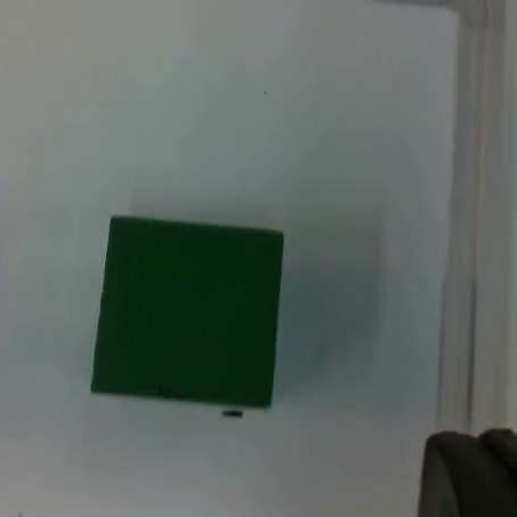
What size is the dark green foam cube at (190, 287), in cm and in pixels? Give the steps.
Actual size ~ 5.0 cm
Endpoints: (180, 399), (196, 224)
Size in pixels = sqrt((196 - 180)**2 + (399 - 224)**2) = 176 px
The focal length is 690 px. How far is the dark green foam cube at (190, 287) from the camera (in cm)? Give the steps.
Distance from the camera = focal length * actual size / size in pixels = 690 * 5.0 / 176 = 19.6 cm
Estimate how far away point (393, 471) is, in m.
0.234
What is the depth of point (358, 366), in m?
0.242
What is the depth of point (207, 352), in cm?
19.2
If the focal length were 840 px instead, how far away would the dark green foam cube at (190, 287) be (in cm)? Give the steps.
Distance from the camera = focal length * actual size / size in pixels = 840 * 5.0 / 176 = 23.9 cm
